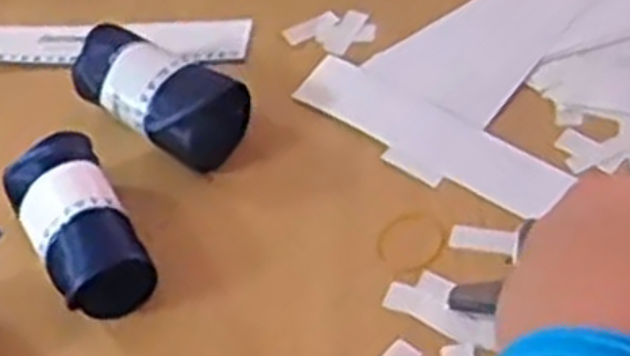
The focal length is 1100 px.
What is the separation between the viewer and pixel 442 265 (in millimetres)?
521

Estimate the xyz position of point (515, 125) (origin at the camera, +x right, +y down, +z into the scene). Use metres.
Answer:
(0.102, -0.026, 0.556)

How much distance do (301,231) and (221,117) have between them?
0.242ft

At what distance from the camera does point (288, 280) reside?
1.753ft

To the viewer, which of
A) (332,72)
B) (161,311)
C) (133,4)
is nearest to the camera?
(161,311)

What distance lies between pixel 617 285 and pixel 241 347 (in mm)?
187

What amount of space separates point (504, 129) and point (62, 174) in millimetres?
223

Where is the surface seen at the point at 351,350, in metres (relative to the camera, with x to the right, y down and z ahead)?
(0.017, 0.079, 0.507)

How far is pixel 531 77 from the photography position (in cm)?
58.0

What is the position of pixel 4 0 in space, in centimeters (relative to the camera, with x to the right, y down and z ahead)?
(-19.6, -11.2, 69.5)

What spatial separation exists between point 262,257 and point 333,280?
39mm

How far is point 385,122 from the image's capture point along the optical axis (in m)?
0.57

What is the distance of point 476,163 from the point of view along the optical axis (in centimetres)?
55.0

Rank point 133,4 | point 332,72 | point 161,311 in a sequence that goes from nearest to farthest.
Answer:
point 161,311 < point 332,72 < point 133,4

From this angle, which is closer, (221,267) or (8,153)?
(221,267)

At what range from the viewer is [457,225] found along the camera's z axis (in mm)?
534

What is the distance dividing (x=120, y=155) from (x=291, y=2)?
15.4 centimetres

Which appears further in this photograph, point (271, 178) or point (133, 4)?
point (133, 4)

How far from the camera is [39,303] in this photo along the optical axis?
54.3 cm

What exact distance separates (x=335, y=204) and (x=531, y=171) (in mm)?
100

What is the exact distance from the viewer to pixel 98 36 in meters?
0.60

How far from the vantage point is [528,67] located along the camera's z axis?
585 mm
